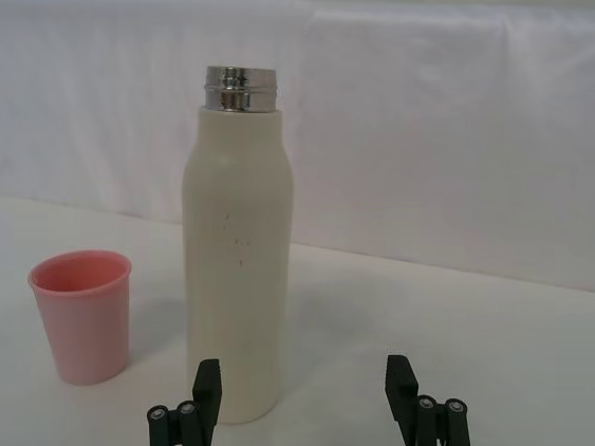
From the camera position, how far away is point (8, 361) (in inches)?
12.46

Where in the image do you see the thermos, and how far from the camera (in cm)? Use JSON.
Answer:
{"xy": [238, 282], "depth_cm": 23.9}

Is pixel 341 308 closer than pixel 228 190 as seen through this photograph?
No

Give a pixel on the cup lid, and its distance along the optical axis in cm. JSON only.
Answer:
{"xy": [81, 315], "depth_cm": 27.2}

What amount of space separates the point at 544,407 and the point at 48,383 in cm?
37.2

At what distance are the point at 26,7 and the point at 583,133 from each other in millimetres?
688

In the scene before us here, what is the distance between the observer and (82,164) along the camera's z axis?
0.609 meters

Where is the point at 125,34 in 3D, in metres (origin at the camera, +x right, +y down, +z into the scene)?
(-0.217, -0.238, 0.523)

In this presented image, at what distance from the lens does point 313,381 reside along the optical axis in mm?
323

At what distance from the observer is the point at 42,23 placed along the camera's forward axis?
0.542 meters

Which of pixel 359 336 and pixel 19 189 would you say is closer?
pixel 359 336

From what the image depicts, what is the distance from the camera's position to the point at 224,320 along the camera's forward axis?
0.247 metres

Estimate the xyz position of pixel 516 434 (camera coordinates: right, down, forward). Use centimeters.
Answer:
(15.1, 14.6, 28.4)

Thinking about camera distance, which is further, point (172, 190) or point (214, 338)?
point (172, 190)

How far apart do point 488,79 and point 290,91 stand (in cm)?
21.9

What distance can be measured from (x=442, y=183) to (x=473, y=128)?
2.75 inches

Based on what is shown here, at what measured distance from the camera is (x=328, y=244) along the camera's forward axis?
0.564 meters

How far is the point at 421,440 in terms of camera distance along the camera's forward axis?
0.135 metres

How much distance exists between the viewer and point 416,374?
337mm
